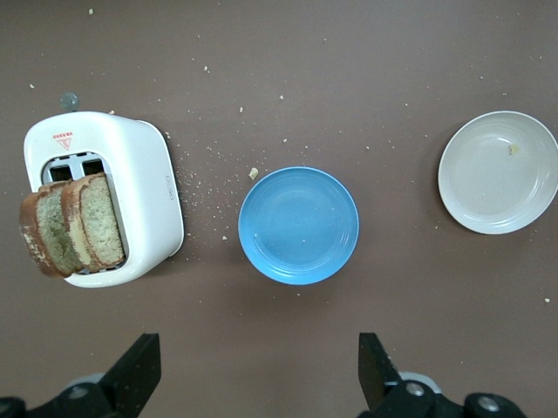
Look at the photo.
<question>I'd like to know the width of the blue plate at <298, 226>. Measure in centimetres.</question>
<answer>20.0 centimetres.</answer>
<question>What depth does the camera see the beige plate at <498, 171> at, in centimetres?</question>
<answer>55.3 centimetres.</answer>
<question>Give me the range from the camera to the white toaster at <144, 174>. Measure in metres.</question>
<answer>0.447 metres.</answer>
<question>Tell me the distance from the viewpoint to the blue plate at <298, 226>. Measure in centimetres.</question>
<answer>57.7 centimetres.</answer>
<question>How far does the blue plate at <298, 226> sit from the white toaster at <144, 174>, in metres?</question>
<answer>0.259 metres.</answer>
